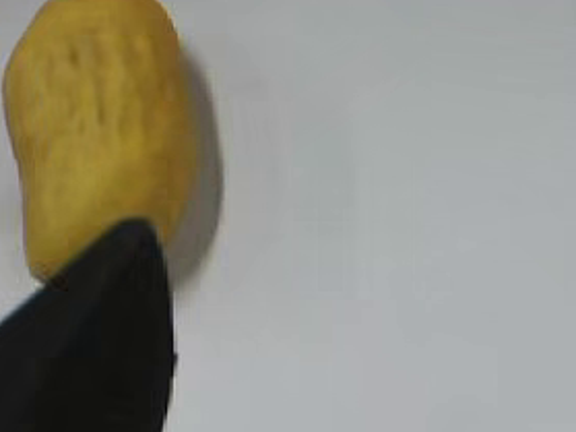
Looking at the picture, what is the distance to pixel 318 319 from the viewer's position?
0.353 m

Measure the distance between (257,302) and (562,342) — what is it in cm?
10.5

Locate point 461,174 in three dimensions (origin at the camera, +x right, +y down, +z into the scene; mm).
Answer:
(64, -15, 375)

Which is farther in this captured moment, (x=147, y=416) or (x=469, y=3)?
(x=469, y=3)

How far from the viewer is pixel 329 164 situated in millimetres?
382

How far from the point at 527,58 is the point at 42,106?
184mm

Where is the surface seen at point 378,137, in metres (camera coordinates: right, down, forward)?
(0.034, -0.030, 0.386)

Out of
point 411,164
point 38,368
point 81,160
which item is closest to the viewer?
point 38,368

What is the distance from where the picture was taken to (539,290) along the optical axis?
1.149 feet

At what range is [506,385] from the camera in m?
0.336

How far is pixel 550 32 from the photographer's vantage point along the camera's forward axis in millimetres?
402

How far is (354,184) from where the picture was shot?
377mm

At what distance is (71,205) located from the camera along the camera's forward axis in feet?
1.089

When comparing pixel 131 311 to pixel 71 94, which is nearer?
pixel 131 311

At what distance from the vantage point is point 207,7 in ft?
1.388

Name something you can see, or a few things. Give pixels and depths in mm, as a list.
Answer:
- mango [98,125]: 340 mm

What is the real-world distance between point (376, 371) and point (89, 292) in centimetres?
24.9

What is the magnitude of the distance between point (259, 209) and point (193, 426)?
78 millimetres
